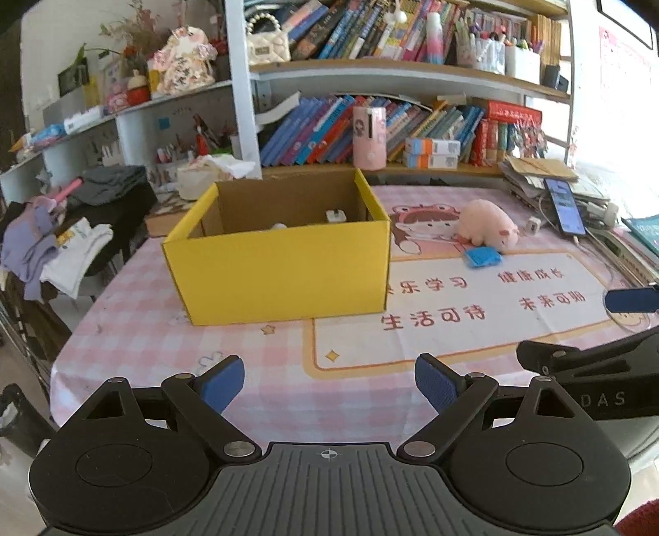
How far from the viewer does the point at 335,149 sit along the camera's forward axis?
2.576ft

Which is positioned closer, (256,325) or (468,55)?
(256,325)

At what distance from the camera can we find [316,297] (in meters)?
0.345

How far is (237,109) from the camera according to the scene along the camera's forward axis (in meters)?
0.634

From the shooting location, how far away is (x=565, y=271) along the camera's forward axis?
419 mm

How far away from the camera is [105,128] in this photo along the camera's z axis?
2.760 feet

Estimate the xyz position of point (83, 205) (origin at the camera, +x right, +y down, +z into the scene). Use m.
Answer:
(-0.748, -0.241, 0.679)

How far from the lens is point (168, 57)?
1.704ft

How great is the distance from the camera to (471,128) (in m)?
0.748

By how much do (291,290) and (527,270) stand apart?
1.232 feet

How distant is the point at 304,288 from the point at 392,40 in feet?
2.378

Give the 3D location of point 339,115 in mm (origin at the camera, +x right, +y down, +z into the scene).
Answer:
(19, -452, 732)

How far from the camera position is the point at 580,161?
913 millimetres

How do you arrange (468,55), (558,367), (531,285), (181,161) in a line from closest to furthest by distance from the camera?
(558,367) < (531,285) < (468,55) < (181,161)

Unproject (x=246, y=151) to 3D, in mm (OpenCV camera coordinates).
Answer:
(-216, -334, 701)

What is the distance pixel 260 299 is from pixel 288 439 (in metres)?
0.163

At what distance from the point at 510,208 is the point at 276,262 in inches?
24.16

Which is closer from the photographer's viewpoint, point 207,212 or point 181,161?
point 207,212

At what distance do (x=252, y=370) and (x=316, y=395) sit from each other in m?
0.073

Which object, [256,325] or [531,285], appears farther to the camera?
[531,285]

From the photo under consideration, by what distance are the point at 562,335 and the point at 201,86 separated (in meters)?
0.877

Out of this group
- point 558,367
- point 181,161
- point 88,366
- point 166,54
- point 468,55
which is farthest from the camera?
point 181,161

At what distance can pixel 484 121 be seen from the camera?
732mm
